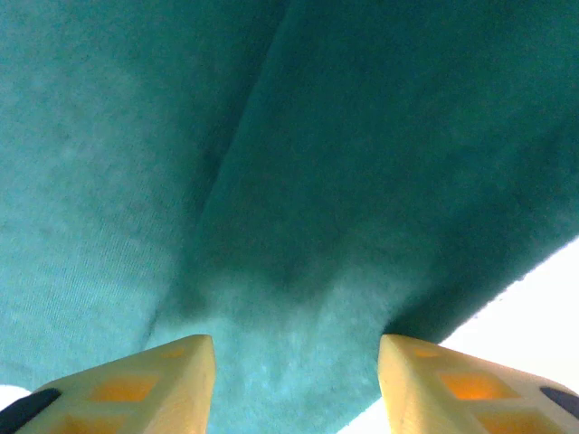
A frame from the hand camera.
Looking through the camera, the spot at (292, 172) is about eighty-five millimetres away.
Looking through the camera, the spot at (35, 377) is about one hundred fifty-four millimetres away.
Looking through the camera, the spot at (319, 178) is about eighty-five millimetres away.
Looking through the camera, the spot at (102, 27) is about seventy-four millimetres away.
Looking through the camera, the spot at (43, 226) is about one hundred one millimetres away.
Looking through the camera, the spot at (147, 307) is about one hundred ten millimetres away.
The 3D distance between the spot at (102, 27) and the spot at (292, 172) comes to fifty-one millimetres.
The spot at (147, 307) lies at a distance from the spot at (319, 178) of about sixty-eight millimetres.
